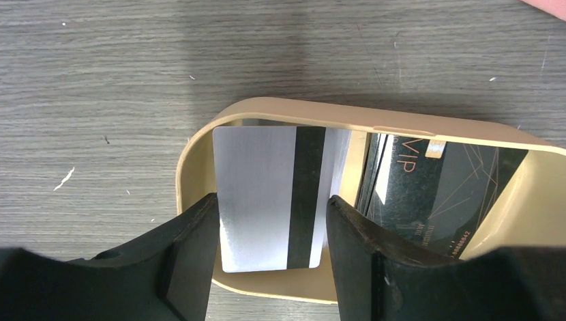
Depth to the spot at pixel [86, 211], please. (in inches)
7.7 in
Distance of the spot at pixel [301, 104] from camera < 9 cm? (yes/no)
No
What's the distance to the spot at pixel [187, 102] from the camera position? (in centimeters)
16.3 cm
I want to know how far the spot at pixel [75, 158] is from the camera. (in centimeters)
18.0 cm
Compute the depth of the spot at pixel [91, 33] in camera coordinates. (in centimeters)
15.1 cm
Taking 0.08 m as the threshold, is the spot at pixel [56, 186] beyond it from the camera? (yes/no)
Yes
